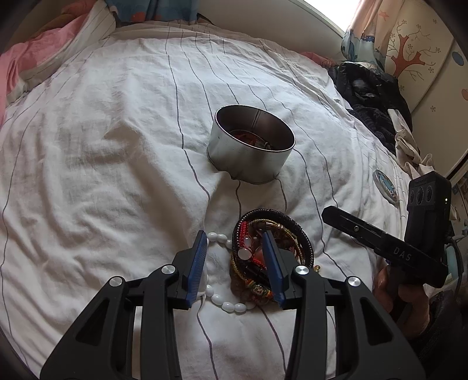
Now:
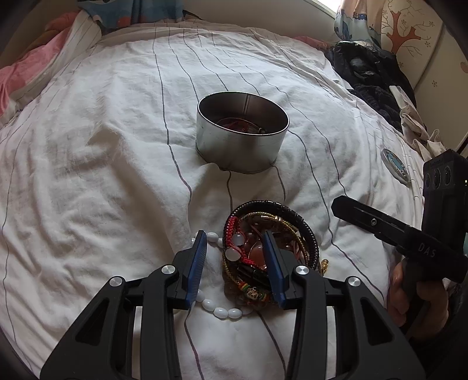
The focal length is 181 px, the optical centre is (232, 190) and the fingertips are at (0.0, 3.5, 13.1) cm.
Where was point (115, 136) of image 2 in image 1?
[135, 134]
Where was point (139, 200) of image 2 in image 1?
[157, 199]
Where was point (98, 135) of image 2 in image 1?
[116, 131]
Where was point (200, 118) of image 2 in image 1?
[217, 128]
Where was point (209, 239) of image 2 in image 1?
[219, 240]
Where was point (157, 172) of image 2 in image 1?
[177, 174]
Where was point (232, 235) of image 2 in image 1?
[244, 237]
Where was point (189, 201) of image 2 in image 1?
[207, 205]
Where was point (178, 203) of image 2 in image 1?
[198, 206]
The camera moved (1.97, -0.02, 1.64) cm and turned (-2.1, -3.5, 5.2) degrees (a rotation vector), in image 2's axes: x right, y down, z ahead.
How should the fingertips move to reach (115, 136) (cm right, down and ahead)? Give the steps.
In image 1: (135, 134)
Lens distortion: too large to triangulate
Depth by eye ≈ 13.7 cm
Right of the camera ≈ -10.9 cm
Down from the camera ≈ -5.1 cm
Offset = (right, down, depth) - fingertips = (-10.9, -5.1, 13.7) - (0.0, 3.5, 13.1) = (-10.9, -8.6, 0.6) cm
Between the fingers? no
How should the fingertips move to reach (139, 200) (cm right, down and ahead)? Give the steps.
In image 1: (157, 199)
Lens distortion: too large to triangulate
Depth by eye ≈ 12.6 cm
Right of the camera ≈ -7.2 cm
Down from the camera ≈ 0.7 cm
Offset = (right, down, depth) - fingertips = (-7.2, 0.7, 12.6) - (0.0, 3.5, 13.1) = (-7.2, -2.8, -0.5) cm
Between the fingers? no
